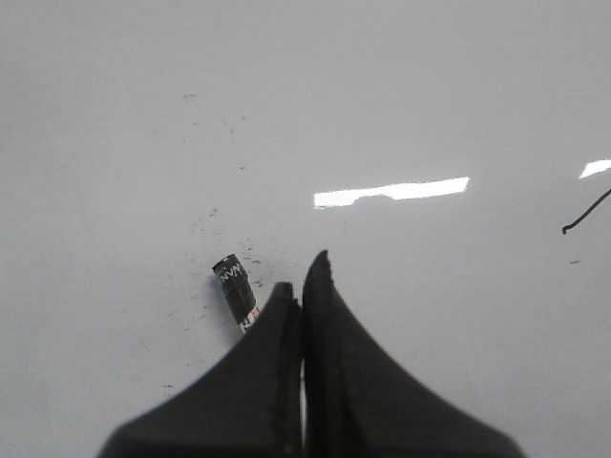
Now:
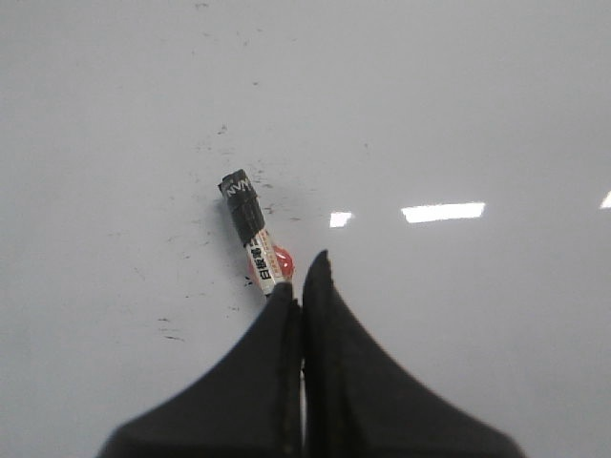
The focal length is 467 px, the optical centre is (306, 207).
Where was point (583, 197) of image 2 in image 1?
[537, 263]
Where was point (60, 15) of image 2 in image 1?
[57, 109]
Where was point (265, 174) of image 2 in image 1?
[254, 251]
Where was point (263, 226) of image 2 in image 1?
[254, 305]
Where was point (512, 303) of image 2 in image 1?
[475, 359]
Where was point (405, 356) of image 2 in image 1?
hidden
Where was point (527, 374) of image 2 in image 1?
[488, 419]
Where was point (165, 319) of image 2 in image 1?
[170, 385]
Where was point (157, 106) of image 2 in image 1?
[152, 192]
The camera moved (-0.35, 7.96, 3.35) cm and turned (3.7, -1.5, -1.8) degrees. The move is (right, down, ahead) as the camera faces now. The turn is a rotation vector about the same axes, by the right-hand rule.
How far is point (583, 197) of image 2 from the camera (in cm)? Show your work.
In image 1: (537, 263)
Lens distortion: small
Corrected for the turn = (537, 263) rotated by (-3.7, 1.5, 1.8) degrees = (553, 302)
Disparity in y = 302 − 197 = 105 px
Pixels from centre = 302 − 207 = 95 px
Depth = (focal length × move down − pixels from centre × move ahead) / disparity = (467 × 7.96 − 95 × 3.35) / 105 = (3717.32 − 318.25) / 105 = 3399.07 / 105 = 32.4 cm
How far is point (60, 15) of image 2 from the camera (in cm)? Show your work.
In image 1: (57, 109)
Lens distortion: small
Corrected for the turn = (57, 109) rotated by (-3.7, 1.5, 1.8) degrees = (78, 134)
Disparity in y = 134 − 15 = 119 px
Pixels from centre = 134 − 207 = -73 px
Depth = (focal length × move down − pixels from centre × move ahead) / disparity = (467 × 7.96 − (-73) × 3.35) / 119 = (3717.32 − (-244.55)) / 119 = 3961.87 / 119 = 33.3 cm
